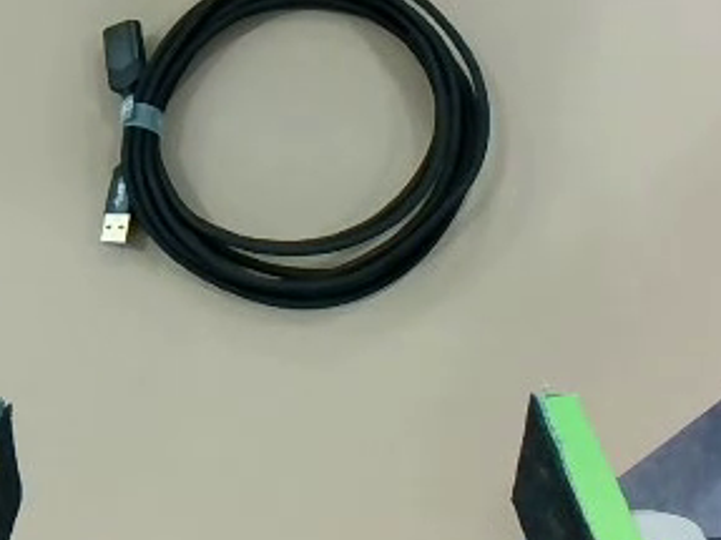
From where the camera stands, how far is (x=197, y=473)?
1.172 ft

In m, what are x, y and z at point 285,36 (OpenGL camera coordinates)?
(-0.033, 0.104, -0.394)

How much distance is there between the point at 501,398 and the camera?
1.199ft

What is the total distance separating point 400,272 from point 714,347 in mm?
141

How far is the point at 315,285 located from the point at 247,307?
31 mm

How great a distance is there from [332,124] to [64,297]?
0.137 metres

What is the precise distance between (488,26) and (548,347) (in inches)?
5.69

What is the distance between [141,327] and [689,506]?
1.056m

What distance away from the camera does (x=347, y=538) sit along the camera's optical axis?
353 millimetres

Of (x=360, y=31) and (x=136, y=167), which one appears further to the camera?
(x=360, y=31)

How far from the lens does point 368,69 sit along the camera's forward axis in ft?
1.284

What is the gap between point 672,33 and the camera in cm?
39.8

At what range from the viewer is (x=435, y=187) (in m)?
0.370

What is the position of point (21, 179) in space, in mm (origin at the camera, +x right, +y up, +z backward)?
(-149, 39, -379)

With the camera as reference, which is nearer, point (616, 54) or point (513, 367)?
point (513, 367)

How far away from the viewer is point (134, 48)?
37.7 cm

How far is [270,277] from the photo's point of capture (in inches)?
14.30

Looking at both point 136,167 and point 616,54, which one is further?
point 616,54

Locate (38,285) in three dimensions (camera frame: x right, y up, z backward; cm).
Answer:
(-13.6, -0.8, -37.1)

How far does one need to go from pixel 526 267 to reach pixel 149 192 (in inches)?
6.25

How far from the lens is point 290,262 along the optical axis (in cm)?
37.5
